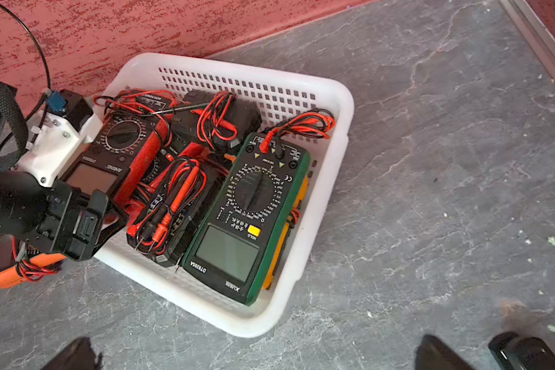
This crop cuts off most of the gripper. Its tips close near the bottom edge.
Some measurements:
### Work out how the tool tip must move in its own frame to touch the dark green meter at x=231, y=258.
Left 2.1 cm, then down 14.0 cm, then forward 20.5 cm.

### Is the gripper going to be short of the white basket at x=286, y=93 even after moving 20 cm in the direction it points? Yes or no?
Yes.

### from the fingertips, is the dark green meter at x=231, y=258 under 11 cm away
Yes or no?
No.

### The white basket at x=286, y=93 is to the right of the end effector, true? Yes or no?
Yes.

